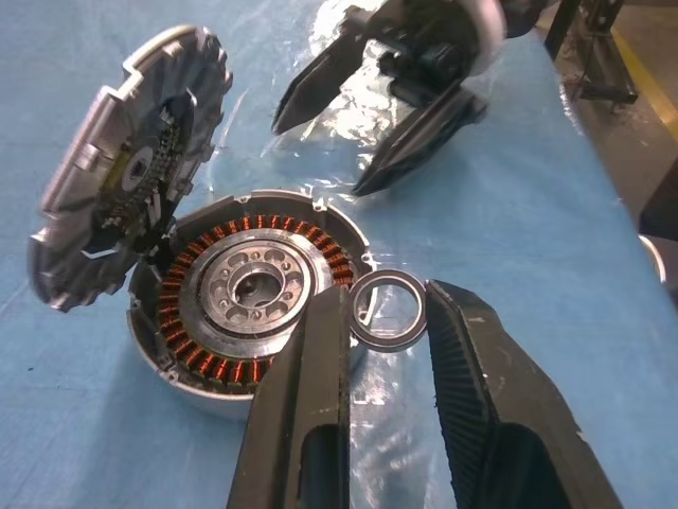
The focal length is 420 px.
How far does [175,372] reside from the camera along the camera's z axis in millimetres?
137

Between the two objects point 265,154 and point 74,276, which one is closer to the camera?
point 74,276

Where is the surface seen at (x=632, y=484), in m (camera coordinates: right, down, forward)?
(0.101, 0.077, 0.143)

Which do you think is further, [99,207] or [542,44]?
[542,44]

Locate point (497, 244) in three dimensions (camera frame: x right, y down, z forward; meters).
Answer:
(0.077, -0.008, 0.204)

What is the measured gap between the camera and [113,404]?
15.8 centimetres

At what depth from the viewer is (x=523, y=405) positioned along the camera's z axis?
6.3 centimetres

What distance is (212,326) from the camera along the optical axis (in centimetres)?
15.0

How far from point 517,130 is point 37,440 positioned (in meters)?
0.284

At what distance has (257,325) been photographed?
0.151 m

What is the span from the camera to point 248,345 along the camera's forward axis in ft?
0.481

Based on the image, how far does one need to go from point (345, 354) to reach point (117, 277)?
0.103m

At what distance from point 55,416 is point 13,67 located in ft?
0.914

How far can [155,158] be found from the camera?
0.126 meters

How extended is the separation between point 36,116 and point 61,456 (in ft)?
0.733

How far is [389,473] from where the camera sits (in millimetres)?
144

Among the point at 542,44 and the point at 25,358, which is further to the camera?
the point at 542,44
